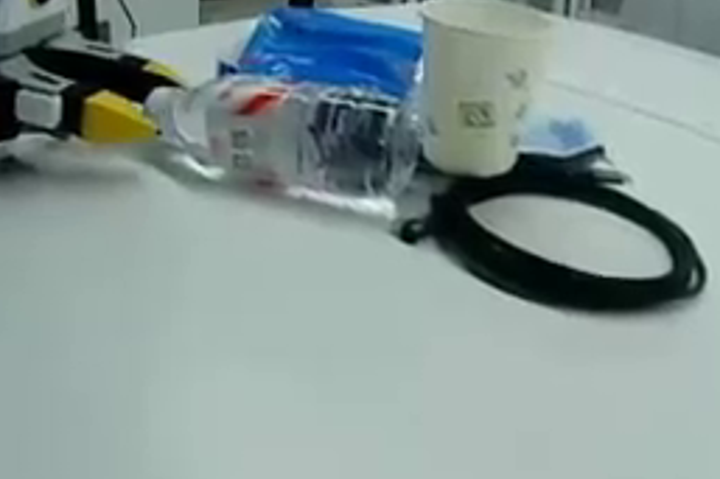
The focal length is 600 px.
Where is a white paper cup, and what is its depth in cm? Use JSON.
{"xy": [480, 43], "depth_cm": 26.7}
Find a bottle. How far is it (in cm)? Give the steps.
Location: (261, 130)
Edges: (276, 185), (288, 82)
Apparent span = sqrt((288 - 276)^2 + (185 - 82)^2) = 104 px
True span ≈ 5.6 cm
Distance = focal length * true span / apparent span = 600 * 5.6 / 104 = 32.3 cm
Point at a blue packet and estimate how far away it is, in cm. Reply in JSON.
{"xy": [301, 43], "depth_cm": 37.6}
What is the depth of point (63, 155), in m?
0.361
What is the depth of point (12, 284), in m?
0.227
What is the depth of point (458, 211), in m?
0.290
